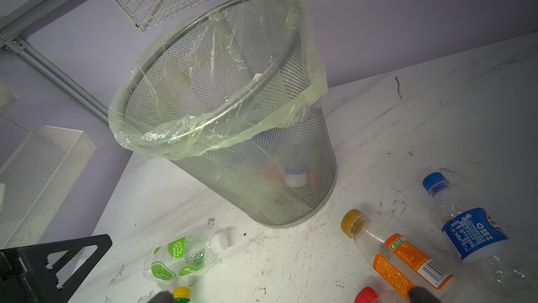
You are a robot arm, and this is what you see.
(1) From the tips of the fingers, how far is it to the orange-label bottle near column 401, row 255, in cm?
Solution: About 26.4 cm
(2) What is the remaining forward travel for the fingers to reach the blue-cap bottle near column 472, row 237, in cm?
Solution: About 15.8 cm
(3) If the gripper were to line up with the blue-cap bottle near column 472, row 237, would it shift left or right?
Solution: Right
